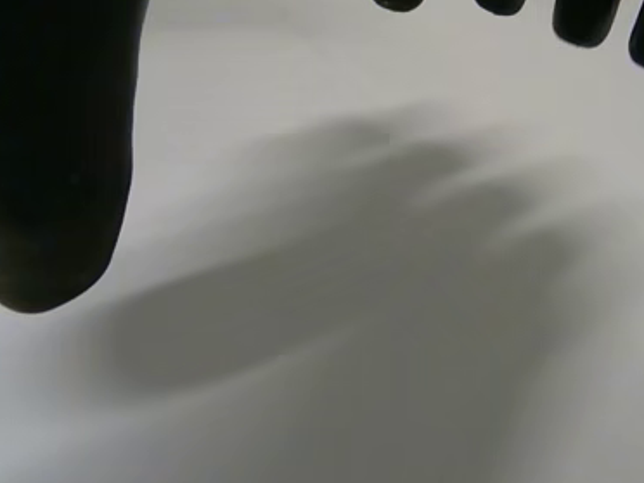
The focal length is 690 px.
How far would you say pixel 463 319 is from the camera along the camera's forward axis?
245 mm

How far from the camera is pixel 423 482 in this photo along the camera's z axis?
0.202 meters

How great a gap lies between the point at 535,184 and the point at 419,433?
144 millimetres

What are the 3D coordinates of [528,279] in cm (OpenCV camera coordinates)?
(8.1, 1.5, 26.3)

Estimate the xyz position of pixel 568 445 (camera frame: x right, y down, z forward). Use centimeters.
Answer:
(8.0, 6.6, 21.7)

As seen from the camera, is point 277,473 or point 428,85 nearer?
point 277,473

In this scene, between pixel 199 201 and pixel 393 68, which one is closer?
pixel 199 201

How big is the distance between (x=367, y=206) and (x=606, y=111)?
173mm

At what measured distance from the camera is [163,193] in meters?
0.260

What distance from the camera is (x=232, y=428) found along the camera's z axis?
20.5 cm

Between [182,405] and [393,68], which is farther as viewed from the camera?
[393,68]

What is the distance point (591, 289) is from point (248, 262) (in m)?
0.135

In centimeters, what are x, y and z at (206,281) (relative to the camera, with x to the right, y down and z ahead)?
(-3.9, 1.3, 23.8)

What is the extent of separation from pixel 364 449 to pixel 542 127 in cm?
20.4

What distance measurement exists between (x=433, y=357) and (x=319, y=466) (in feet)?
0.182

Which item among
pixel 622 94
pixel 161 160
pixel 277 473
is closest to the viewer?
pixel 277 473

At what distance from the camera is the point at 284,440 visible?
205 mm

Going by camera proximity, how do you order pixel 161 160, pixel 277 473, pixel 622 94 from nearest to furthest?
pixel 277 473 → pixel 161 160 → pixel 622 94

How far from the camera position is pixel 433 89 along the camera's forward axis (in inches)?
13.50

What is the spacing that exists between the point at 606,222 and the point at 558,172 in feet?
0.113

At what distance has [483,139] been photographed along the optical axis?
1.054 feet

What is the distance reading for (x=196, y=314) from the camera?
22.8cm

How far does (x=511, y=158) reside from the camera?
0.314 meters
